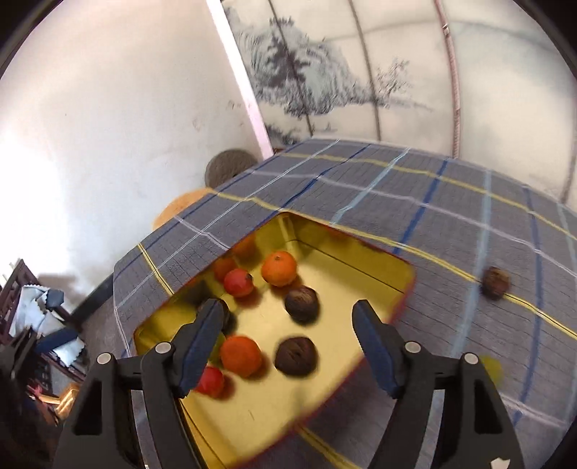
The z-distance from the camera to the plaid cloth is 250 millimeters.
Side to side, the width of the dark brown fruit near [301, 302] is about 32 millimeters.
